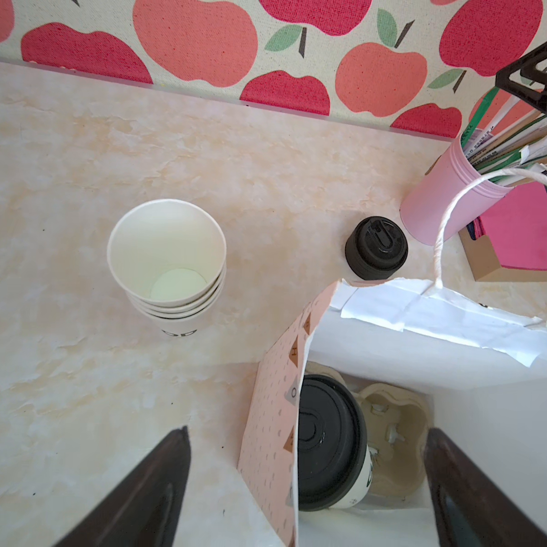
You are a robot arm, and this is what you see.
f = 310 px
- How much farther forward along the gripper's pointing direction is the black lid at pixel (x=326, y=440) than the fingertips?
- 0.076 meters
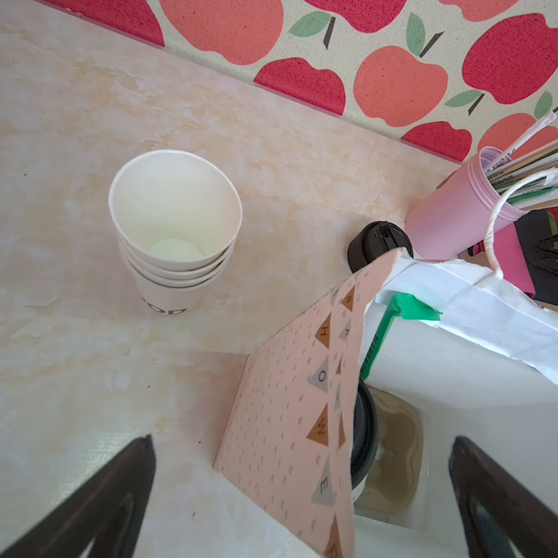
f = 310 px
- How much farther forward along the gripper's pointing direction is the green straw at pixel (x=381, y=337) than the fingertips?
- 0.091 meters
